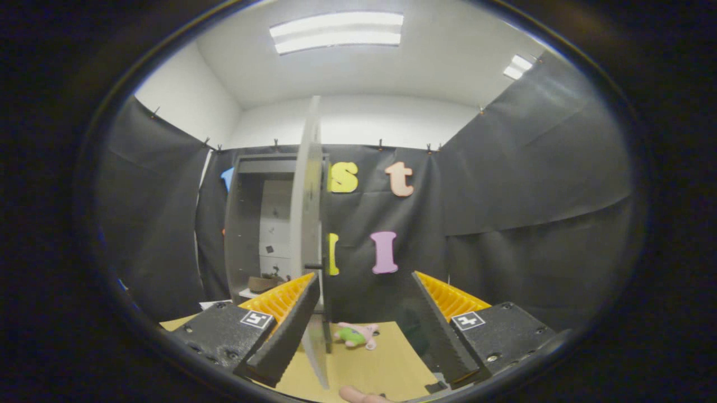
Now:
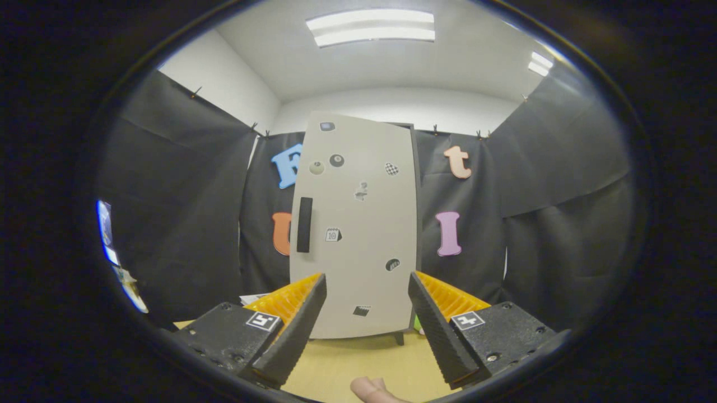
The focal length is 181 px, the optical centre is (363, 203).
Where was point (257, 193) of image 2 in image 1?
[209, 205]
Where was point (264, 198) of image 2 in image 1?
[215, 214]
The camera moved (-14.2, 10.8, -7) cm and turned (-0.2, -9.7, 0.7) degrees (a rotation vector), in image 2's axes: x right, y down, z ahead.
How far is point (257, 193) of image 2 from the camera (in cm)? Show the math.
In image 1: (209, 205)
Lens distortion: too large to triangulate
Estimated depth ≈ 116.6 cm
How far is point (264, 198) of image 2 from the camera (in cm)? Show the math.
In image 1: (215, 214)
Lens distortion: too large to triangulate
Estimated depth ≈ 118.5 cm
